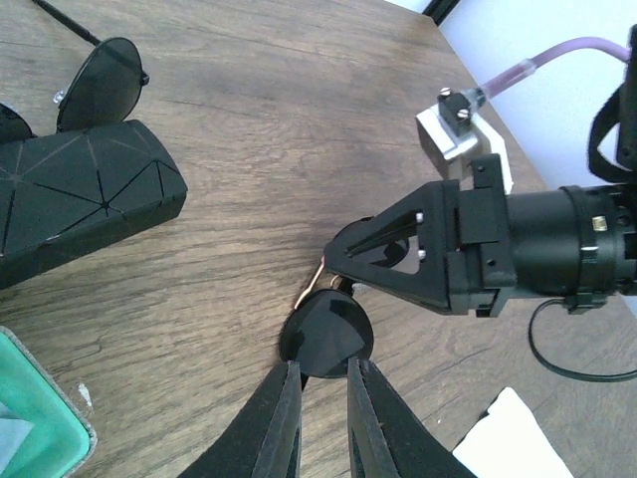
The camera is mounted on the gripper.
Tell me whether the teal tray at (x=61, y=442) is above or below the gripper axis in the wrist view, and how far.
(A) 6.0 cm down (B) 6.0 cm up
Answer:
(A) 6.0 cm down
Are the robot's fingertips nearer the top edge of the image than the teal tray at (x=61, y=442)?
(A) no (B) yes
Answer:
(B) yes
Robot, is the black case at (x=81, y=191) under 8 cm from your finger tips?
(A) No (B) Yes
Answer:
(A) No
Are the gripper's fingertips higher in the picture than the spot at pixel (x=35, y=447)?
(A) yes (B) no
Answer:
(A) yes
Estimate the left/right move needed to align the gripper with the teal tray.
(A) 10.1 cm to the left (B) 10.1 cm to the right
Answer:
(A) 10.1 cm to the left
